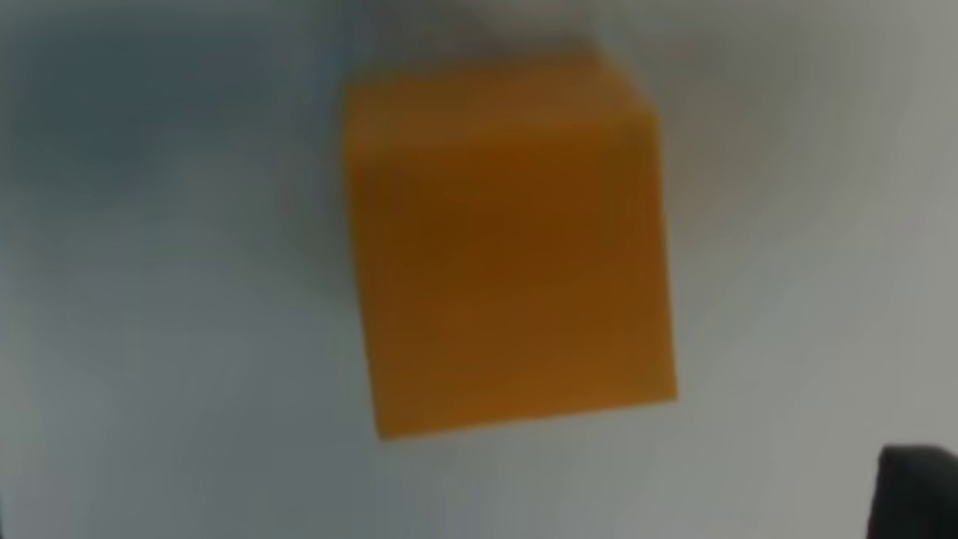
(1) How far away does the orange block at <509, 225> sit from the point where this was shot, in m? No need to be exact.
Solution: It's about 0.16 m away.
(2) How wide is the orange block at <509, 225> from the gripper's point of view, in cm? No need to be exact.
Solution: 4 cm, roughly.
